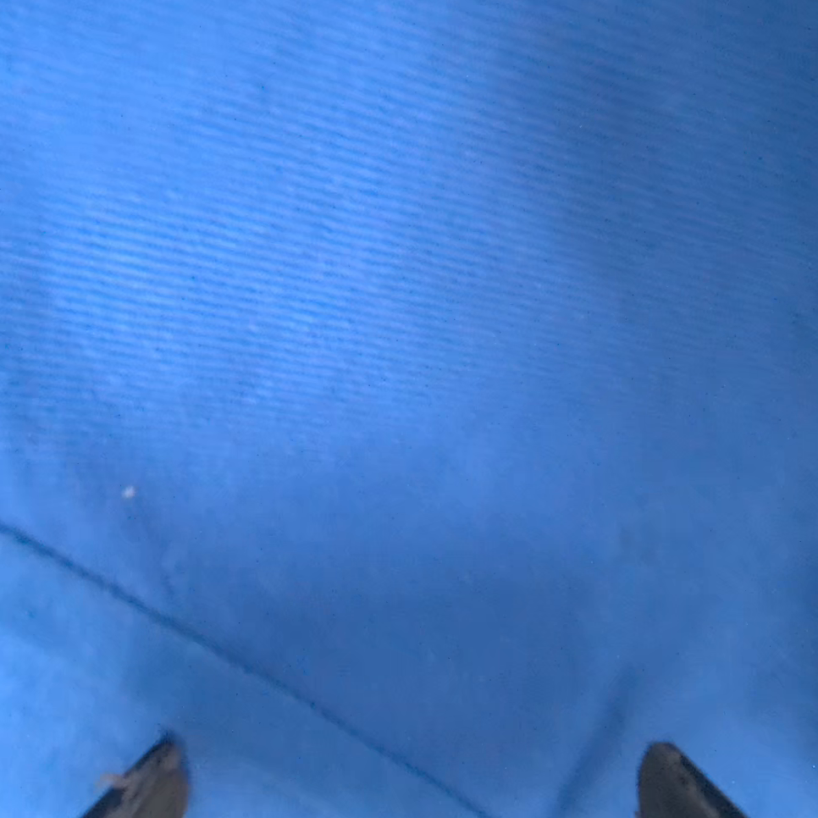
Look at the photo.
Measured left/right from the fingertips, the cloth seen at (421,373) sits 0.001 m to the right.
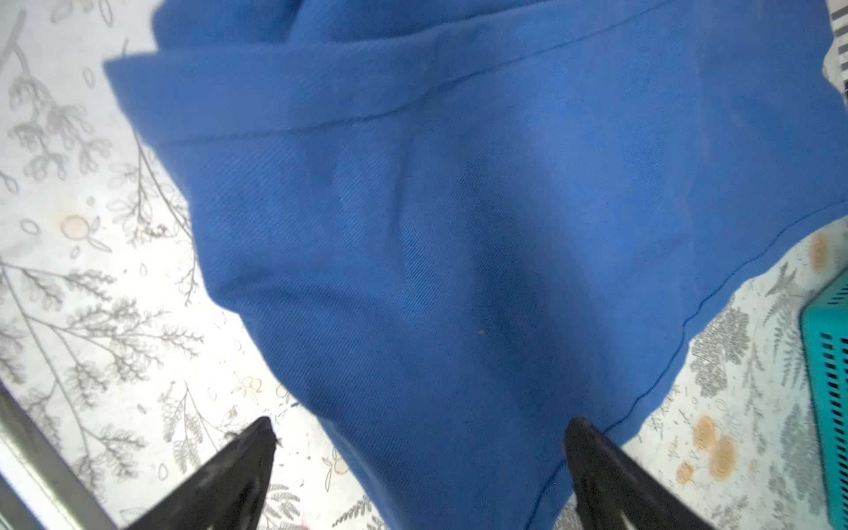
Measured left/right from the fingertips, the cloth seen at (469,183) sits 0.024 m to the right.
